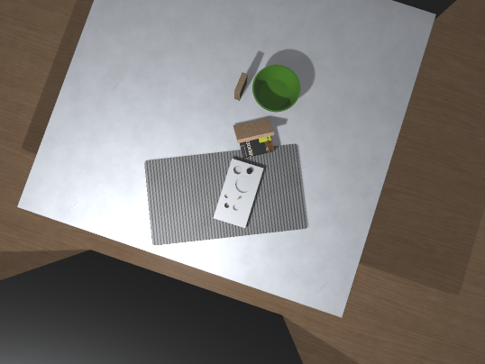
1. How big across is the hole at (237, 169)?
2.6 cm.
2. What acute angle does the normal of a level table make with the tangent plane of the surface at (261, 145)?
90 deg.
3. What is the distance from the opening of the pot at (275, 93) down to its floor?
5.7 cm.
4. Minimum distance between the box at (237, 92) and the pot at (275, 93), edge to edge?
2.0 cm.
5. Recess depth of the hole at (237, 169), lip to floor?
1.2 cm.
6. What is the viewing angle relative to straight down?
3 deg.
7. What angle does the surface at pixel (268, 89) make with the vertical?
90 deg.
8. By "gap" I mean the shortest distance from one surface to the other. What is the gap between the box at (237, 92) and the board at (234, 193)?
18.3 cm.
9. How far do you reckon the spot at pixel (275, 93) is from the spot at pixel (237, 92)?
14.2 cm.
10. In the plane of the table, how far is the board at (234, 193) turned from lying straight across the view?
73 deg.
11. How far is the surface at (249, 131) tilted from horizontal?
43 deg.
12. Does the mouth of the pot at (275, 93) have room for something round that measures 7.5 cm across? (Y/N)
Y.
